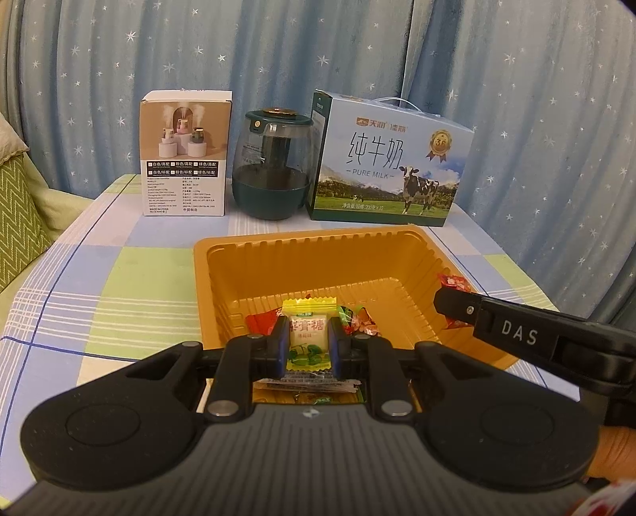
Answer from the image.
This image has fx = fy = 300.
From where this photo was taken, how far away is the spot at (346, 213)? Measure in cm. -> 48.9 cm
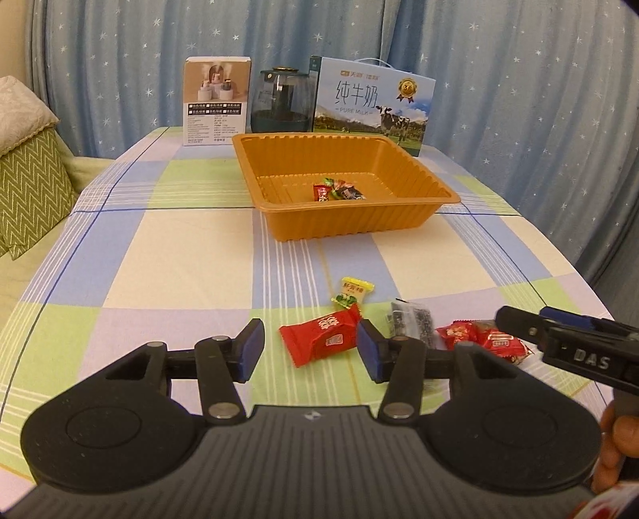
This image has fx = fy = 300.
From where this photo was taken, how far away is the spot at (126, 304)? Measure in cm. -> 23.5 cm
